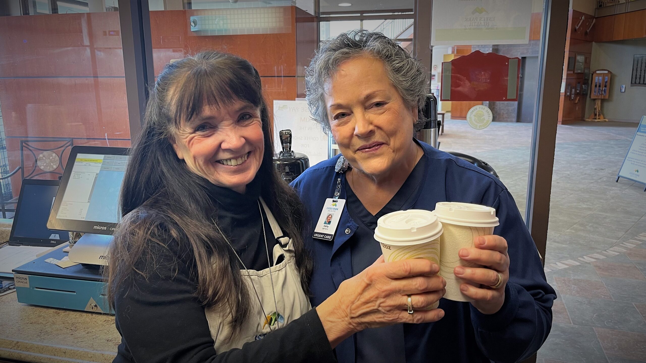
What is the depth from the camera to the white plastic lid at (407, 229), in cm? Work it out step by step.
Edge pixels: (374, 231), (442, 225)
True size across the line of sight: about 14.8 cm
Size in pixels = sqrt((442 - 374)^2 + (231 - 225)^2) = 68 px
Focal length: about 420 px
Distance = focal length * true size / size in pixels = 420 * 14.8 / 68 = 91.4 cm
